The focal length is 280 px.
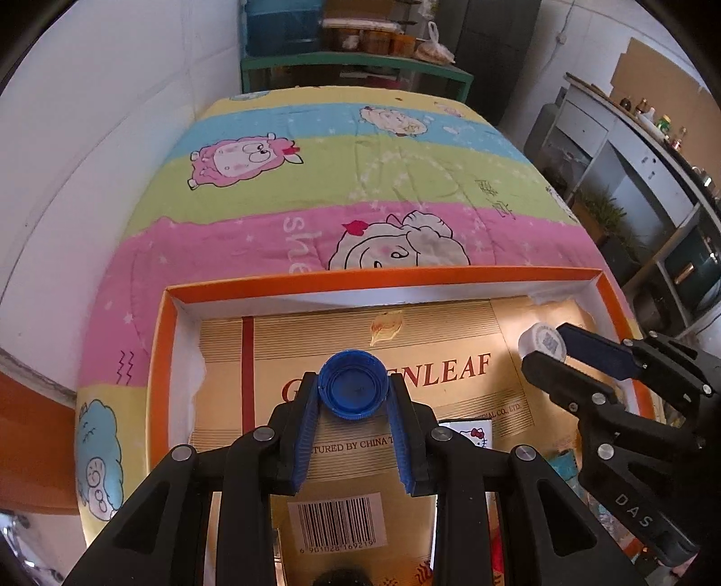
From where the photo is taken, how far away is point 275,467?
7.0 cm

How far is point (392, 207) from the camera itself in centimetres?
20.5

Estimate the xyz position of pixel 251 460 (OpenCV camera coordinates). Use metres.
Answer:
(-0.030, 0.043, 0.067)

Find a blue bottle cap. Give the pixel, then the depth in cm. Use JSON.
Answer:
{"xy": [354, 391], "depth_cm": 12.1}

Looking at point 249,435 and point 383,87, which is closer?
point 249,435

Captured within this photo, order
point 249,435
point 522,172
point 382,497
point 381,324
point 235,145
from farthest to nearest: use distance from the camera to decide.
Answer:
point 522,172 > point 235,145 > point 381,324 > point 382,497 > point 249,435

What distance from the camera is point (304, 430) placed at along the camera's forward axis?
86mm

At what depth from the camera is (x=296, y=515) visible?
3.72 inches

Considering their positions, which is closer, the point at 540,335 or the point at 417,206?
the point at 540,335

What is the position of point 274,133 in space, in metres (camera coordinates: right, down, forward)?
(-0.093, -0.200, 0.261)

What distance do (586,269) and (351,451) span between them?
8.08 inches

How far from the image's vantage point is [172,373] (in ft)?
0.352

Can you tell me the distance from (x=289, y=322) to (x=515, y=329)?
5.42 inches

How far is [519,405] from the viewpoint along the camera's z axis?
131mm

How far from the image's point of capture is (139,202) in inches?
7.80

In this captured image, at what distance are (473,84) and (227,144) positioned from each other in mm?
2057

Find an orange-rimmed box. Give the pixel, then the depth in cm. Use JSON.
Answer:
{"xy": [383, 274], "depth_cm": 13.1}

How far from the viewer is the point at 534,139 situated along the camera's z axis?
1.177 meters

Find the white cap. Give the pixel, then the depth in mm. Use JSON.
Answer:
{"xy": [542, 341], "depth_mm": 124}

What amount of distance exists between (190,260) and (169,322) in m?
0.067
